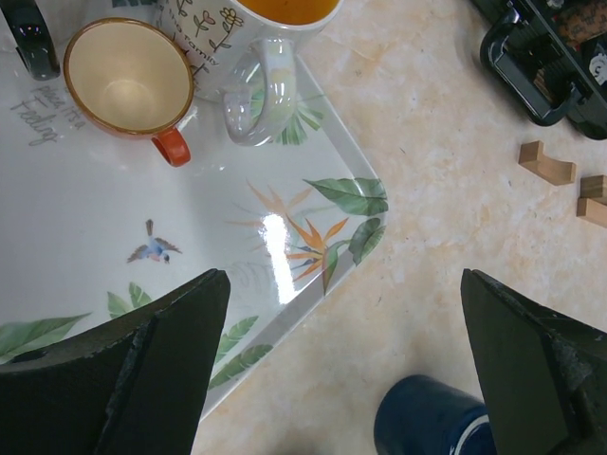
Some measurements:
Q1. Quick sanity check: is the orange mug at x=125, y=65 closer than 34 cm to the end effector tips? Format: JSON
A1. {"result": true}

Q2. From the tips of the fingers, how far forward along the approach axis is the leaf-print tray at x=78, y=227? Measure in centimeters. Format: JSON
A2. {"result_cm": 8.3}

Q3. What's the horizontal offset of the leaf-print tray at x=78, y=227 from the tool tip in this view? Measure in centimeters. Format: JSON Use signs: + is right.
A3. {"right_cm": -16.7}

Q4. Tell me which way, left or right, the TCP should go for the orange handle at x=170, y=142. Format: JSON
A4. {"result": "left"}

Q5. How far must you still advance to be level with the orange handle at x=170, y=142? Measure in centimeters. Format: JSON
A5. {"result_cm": 11.0}

